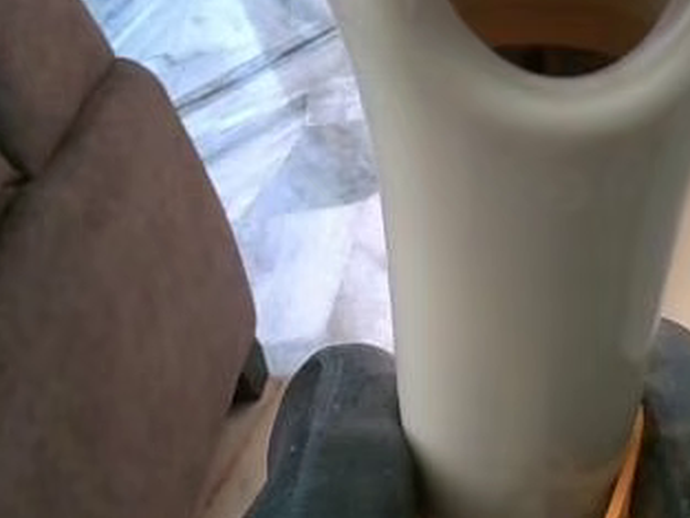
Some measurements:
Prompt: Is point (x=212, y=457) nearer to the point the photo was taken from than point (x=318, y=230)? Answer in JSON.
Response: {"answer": true}

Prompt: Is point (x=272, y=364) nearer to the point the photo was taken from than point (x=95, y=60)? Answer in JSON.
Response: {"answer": false}

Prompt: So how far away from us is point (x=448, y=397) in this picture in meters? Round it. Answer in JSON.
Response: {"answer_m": 0.07}

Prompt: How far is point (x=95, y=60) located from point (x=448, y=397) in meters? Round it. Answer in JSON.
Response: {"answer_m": 0.90}

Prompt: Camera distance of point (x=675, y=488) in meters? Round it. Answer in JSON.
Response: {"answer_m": 0.07}

